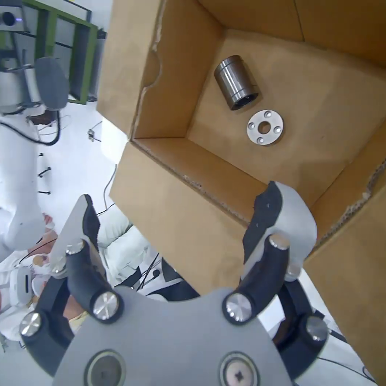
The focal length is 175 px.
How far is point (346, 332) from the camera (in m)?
0.12
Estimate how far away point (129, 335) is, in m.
0.05
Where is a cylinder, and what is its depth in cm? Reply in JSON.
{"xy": [237, 87], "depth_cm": 27.2}
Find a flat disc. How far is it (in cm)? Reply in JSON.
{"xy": [265, 127], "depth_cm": 29.6}
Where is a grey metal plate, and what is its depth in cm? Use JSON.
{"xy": [178, 328], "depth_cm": 5.1}
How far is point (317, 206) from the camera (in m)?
0.25
